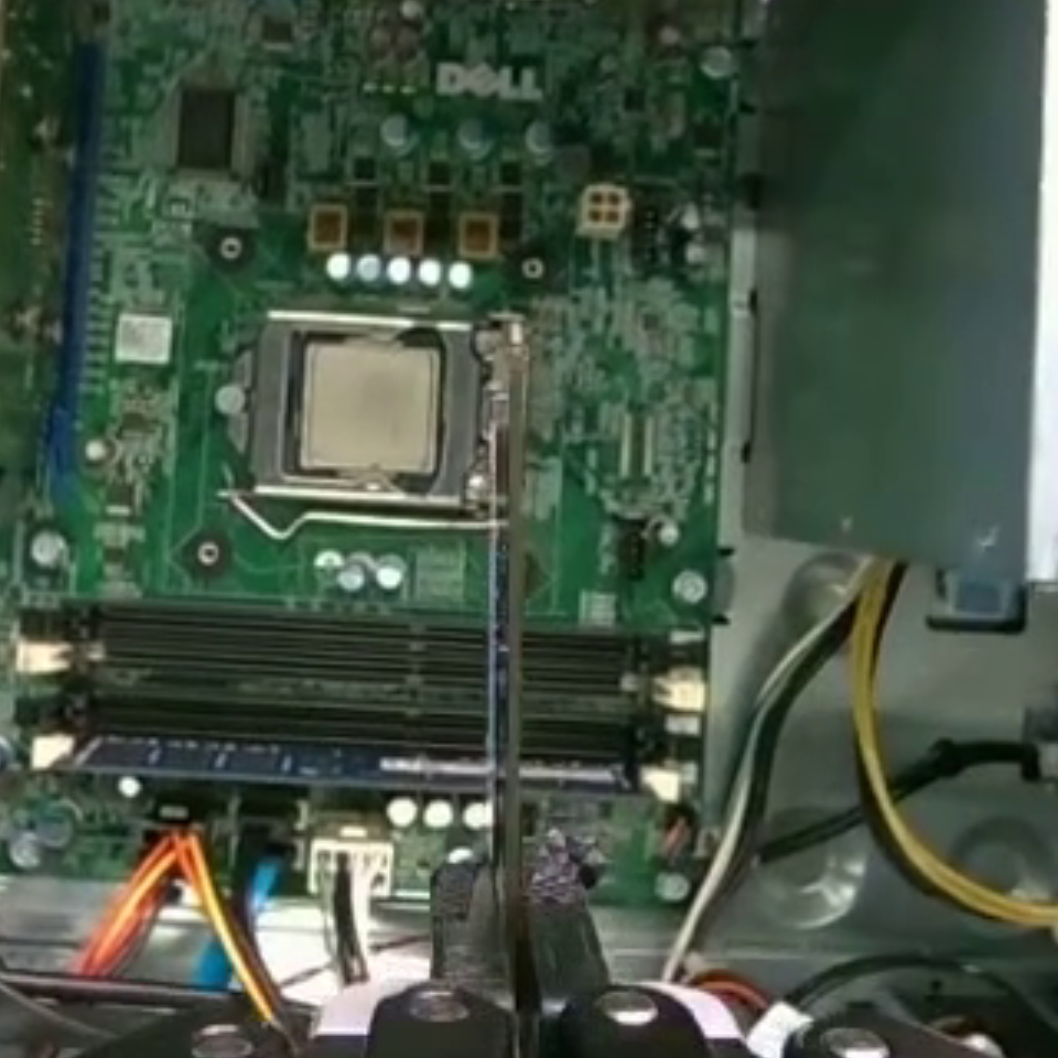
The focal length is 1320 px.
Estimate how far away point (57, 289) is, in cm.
30.2
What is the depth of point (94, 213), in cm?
32.3
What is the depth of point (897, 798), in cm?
33.0
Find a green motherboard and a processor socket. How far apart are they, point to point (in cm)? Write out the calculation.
Green motherboard: pixel (147, 223), depth ~ 32.5 cm
Processor socket: pixel (368, 401), depth ~ 31.9 cm
Offset in the image plane ~ 7.1 cm
Depth offset = 32.5 - 31.9 = 0.6 cm
Total distance = sqrt(offset in the image plane**2 + depth offset**2) = sqrt(7.1**2 + 0.6**2) = 7.1 cm
